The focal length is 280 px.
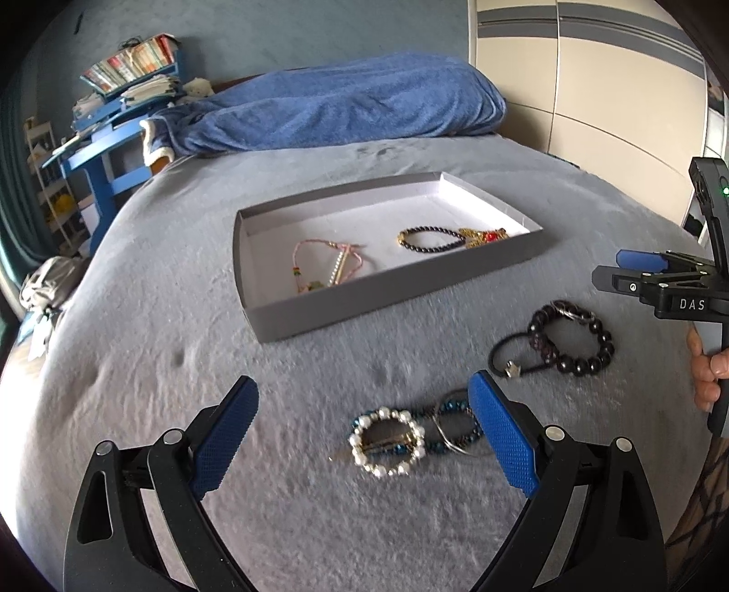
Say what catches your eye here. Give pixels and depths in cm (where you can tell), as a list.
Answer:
- red-and-gold charm (485,237)
- grey fleecy bed (137,364): 17.5 cm
- rumpled blue blanket (337,114): 80.7 cm
- blue bead bracelet (456,426)
- shallow grey cardboard tray (392,296): 21.3 cm
- dark beaded bracelet (431,239)

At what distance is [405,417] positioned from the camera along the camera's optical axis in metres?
0.141

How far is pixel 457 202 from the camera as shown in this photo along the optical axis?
14.30 inches

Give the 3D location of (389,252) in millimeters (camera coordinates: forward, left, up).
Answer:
(277, -24, 49)

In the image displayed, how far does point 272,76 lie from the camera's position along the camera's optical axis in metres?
0.867

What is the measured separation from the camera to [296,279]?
0.793 ft

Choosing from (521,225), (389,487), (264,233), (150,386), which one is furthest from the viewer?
(264,233)

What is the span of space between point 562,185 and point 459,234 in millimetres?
454

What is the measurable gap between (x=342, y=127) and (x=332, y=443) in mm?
962

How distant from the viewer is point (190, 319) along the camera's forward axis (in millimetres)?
216

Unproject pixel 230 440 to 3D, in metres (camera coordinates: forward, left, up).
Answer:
(0.080, 0.046, -0.048)

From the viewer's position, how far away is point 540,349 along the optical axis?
0.171m

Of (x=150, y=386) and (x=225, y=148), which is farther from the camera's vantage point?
(x=225, y=148)

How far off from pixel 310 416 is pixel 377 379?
0.156ft

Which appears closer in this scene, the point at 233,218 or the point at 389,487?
the point at 389,487

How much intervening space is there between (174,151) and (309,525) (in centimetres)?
105.2

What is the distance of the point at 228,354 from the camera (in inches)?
7.44

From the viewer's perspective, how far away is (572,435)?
0.125 meters
